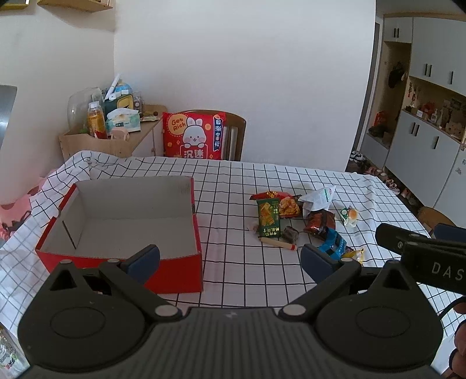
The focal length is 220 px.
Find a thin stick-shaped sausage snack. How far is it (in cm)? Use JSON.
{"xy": [277, 243], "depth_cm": 44.3}
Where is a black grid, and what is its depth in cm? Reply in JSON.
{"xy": [247, 276], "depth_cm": 38.0}
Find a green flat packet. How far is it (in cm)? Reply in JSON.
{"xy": [268, 217], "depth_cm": 46.0}
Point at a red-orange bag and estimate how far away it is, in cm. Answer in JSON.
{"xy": [284, 204], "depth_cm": 48.6}
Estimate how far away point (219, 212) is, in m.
0.525
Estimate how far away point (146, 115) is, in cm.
108.3
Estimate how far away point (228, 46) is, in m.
1.009
